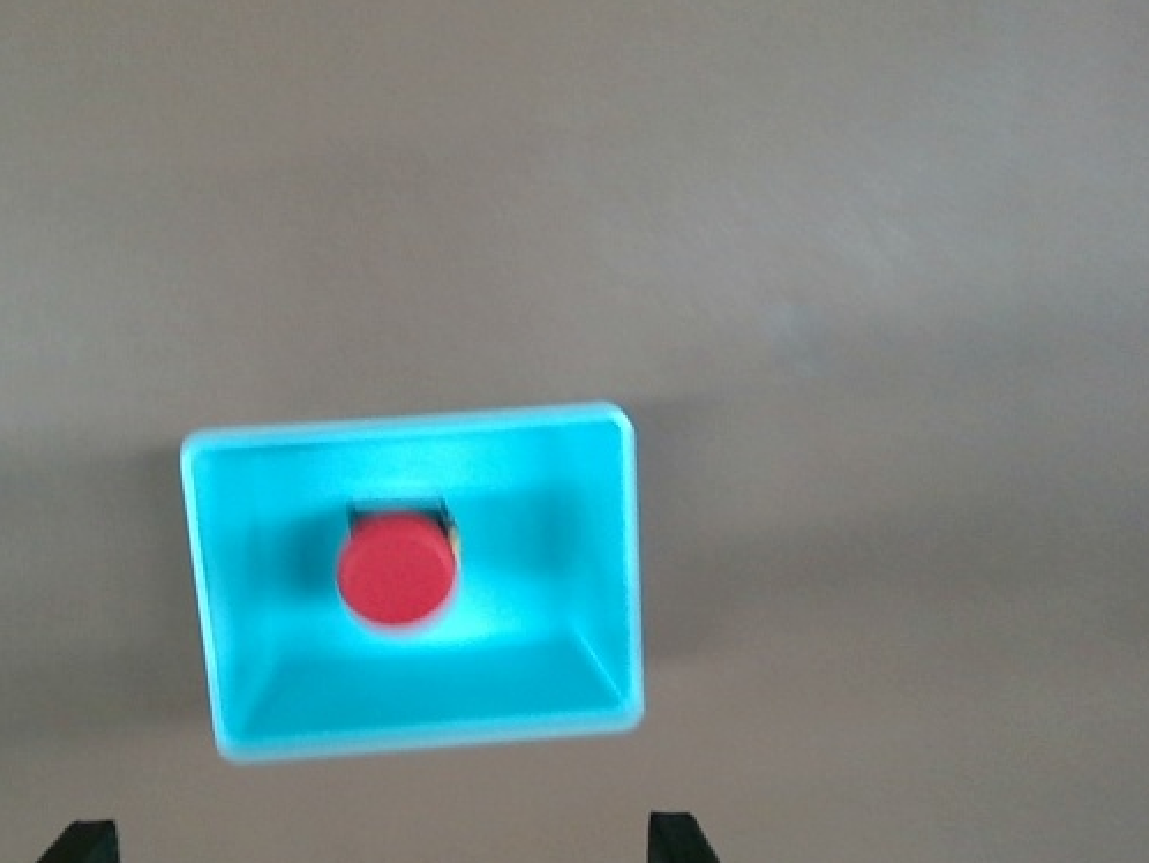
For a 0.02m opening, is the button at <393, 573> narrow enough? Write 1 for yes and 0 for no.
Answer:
0
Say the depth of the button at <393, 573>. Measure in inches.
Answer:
10.9
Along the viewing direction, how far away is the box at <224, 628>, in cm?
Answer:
30.1
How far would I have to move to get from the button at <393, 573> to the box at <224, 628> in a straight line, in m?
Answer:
0.067
